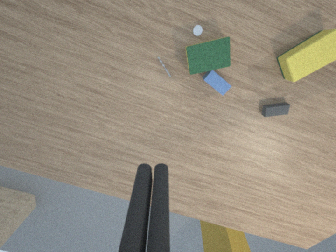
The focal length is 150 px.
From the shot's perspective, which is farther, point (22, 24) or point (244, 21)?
point (22, 24)

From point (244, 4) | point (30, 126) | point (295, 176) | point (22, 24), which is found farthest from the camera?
point (295, 176)

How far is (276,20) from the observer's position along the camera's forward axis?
12.78 inches

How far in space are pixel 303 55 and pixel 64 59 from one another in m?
0.561

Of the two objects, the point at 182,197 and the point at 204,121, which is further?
the point at 182,197

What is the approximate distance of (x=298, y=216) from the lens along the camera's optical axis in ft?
2.105

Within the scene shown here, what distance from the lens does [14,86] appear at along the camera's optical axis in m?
0.428

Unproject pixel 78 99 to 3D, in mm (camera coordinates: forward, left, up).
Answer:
(437, 261, 77)

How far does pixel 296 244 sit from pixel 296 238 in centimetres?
6.1

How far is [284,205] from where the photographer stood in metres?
0.612

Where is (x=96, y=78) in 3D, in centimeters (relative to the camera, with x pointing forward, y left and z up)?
(40.5, 19.4, 12.8)

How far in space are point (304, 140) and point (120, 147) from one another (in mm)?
588

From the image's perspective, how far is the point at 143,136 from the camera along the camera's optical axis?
0.486 m

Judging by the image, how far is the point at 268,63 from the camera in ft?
1.199

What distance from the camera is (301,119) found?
430mm

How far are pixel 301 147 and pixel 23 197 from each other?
288.7 cm

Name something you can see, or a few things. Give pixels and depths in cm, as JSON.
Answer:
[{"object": "block", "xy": [216, 82], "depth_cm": 36.6}, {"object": "coin", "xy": [197, 30], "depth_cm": 33.9}, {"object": "sponge", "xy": [208, 55], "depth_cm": 33.2}]

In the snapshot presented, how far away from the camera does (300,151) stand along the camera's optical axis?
0.484 meters
